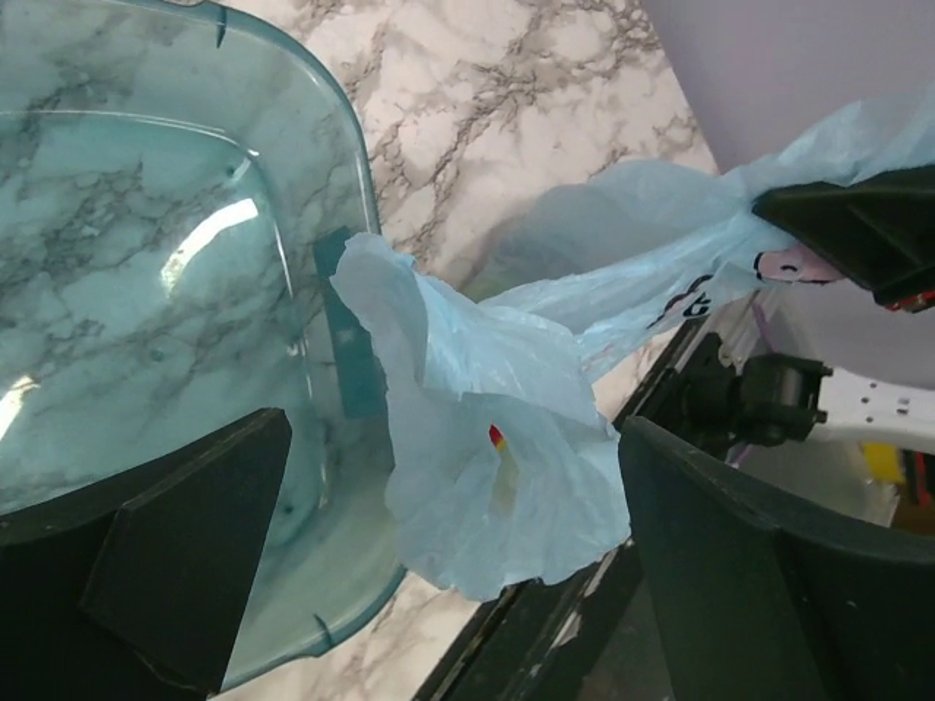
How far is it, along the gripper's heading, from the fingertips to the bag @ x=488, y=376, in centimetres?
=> 3.0 centimetres
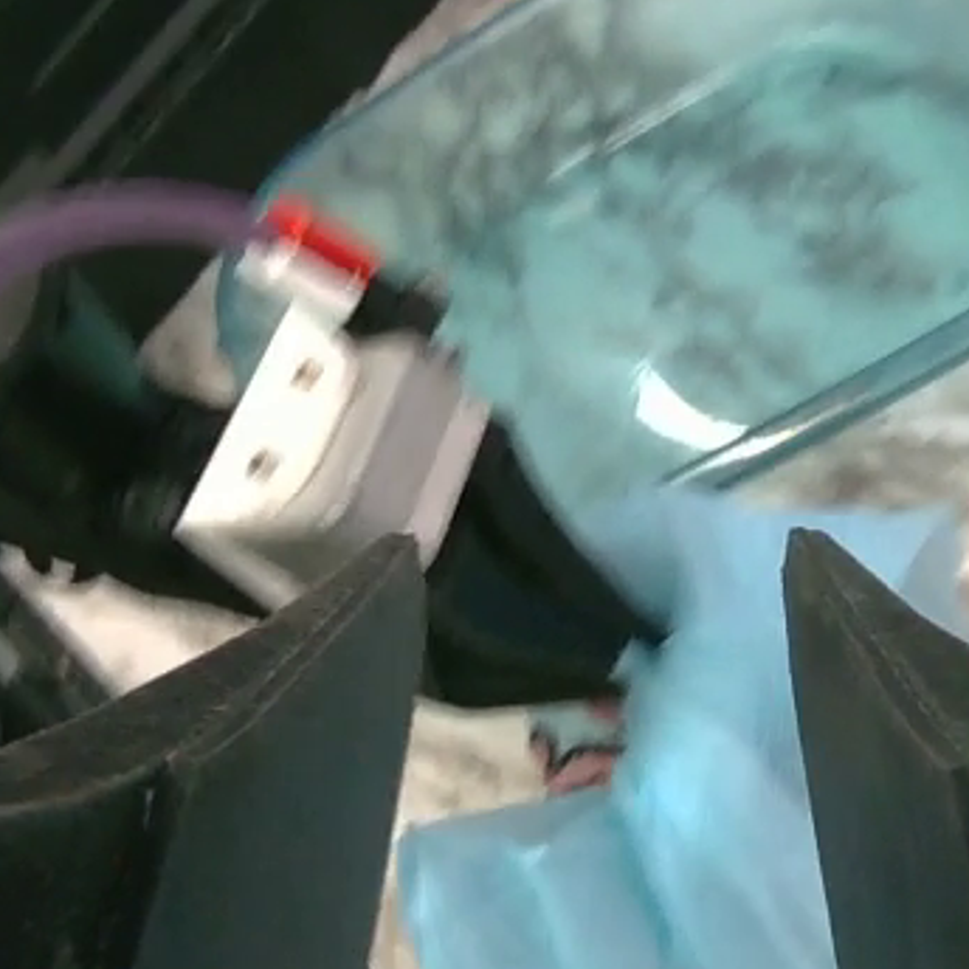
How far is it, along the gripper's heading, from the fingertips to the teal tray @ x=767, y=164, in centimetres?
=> 34.2 centimetres
